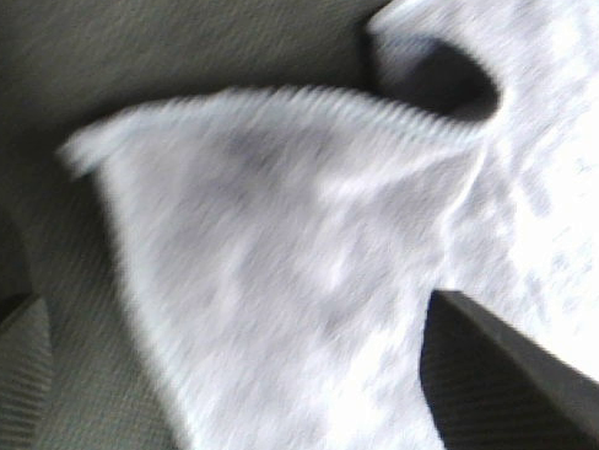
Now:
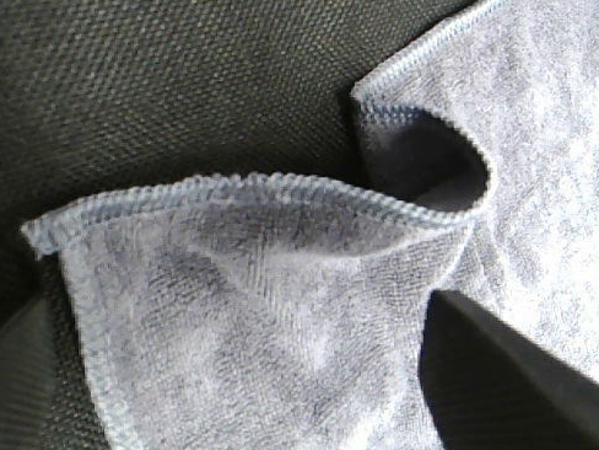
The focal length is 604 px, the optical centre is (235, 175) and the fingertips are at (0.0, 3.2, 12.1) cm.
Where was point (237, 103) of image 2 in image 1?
[260, 32]
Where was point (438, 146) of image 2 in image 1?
[454, 74]
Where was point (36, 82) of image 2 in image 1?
[74, 5]
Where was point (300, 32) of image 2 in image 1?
out of view
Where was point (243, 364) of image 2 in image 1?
[264, 280]
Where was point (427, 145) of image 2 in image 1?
[443, 73]
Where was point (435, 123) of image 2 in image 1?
[451, 51]
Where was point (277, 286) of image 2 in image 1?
[299, 207]
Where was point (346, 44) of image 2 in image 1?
out of view
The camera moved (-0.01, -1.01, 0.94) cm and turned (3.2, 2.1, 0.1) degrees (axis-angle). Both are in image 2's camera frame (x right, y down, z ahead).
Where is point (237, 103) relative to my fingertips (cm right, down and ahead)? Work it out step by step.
Match in image 1: (260, 32)
Lens distortion: small
With the camera's turn undone = (260, 32) rotated by (-3.2, -2.1, -0.1) degrees = (237, 67)
Disparity in y = 67 - 103 = -36 px
Pixels from centre = 67 - 175 = -108 px
Depth = (focal length × move down - pixels from centre × move ahead) / disparity = (604 × (-1.01) - (-108) × 0.94) / (-36) = (-610.04 - (-101.52)) / (-36) = -508.52 / (-36) = 14.1 cm
Right of the camera = (x - centre x) × depth / focal length = (237 - 235) × 14.1 / 604 = 0.0 cm
Down from the camera = (y - centre y) × depth / focal length = (103 - 175) × 14.1 / 604 = -1.7 cm
Offset = (right, down, depth) - fingertips = (0.0, -1.7, 14.1) - (0.0, 3.2, 12.1) = (0.0, -4.9, 2.0) cm
Between the fingers? no
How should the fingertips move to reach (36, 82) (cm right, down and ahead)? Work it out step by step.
Match in image 1: (74, 5)
Lens distortion: small
With the camera's turn undone = (74, 5) rotated by (-3.2, -2.1, -0.1) degrees = (52, 40)
Disparity in y = 40 - 82 = -42 px
Pixels from centre = 40 - 175 = -135 px
Depth = (focal length × move down - pixels from centre × move ahead) / disparity = (604 × (-1.01) - (-135) × 0.94) / (-42) = (-610.04 - (-126.9)) / (-42) = -483.14 / (-42) = 11.5 cm
Right of the camera = (x - centre x) × depth / focal length = (36 - 235) × 11.5 / 604 = -3.8 cm
Down from the camera = (y - centre y) × depth / focal length = (82 - 175) × 11.5 / 604 = -1.8 cm
Offset = (right, down, depth) - fingertips = (-3.8, -1.8, 11.5) - (0.0, 3.2, 12.1) = (-3.8, -5.0, -0.6) cm
Between the fingers? no
